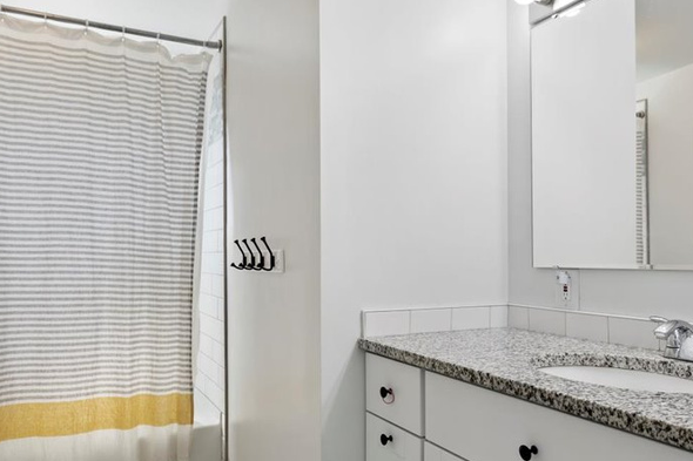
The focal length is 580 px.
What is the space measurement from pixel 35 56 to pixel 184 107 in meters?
0.57

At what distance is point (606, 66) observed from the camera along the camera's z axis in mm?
1644

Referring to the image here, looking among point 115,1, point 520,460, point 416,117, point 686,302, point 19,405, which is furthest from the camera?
point 115,1

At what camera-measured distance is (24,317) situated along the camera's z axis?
7.48 feet

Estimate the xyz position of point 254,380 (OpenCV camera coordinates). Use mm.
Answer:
(-347, 578, 2235)

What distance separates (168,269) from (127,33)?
1004 mm

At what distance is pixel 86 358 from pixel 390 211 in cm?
142

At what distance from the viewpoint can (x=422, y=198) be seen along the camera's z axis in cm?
179

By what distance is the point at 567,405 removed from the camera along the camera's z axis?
3.20 ft

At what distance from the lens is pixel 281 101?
1.98m

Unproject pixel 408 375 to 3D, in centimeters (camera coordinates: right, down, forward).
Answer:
(16, 37, 147)

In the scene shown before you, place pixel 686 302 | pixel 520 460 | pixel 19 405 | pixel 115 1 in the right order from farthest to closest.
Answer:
pixel 115 1, pixel 19 405, pixel 686 302, pixel 520 460

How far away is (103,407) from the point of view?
2.37m

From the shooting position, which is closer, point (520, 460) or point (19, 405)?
point (520, 460)

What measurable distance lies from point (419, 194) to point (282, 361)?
72cm

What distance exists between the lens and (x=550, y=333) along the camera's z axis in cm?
176

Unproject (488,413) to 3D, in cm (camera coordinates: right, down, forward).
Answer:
(30, 39, 119)

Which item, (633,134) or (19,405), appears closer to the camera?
(633,134)

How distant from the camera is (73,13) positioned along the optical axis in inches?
113

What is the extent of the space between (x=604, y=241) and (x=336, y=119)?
2.75 feet

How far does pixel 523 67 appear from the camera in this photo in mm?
1934

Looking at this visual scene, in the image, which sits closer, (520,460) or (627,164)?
(520,460)

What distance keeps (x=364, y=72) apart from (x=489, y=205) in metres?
0.60
